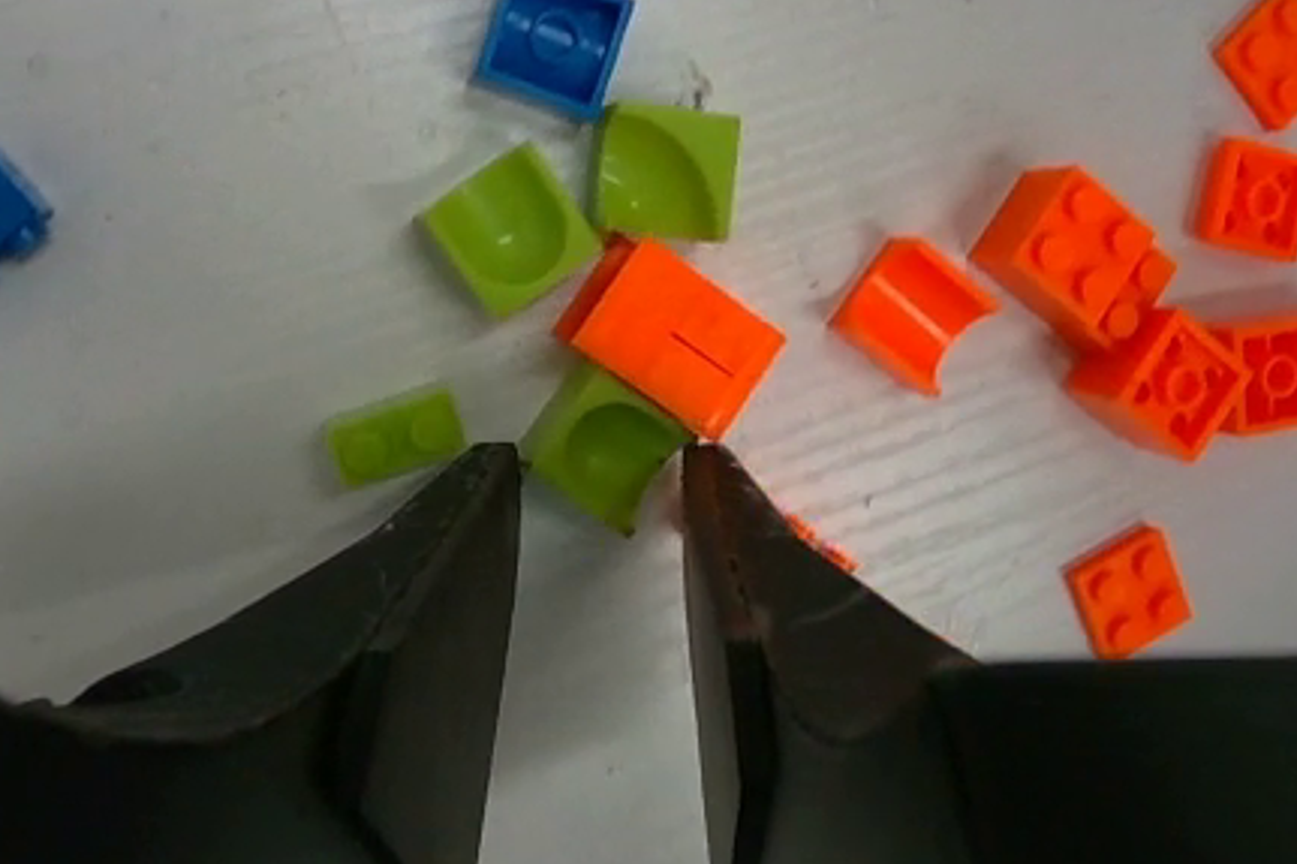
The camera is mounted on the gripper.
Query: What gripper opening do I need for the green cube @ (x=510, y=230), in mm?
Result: 16 mm
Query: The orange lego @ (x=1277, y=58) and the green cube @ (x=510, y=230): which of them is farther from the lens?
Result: the orange lego
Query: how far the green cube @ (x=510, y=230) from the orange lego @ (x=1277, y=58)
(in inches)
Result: 4.6 in
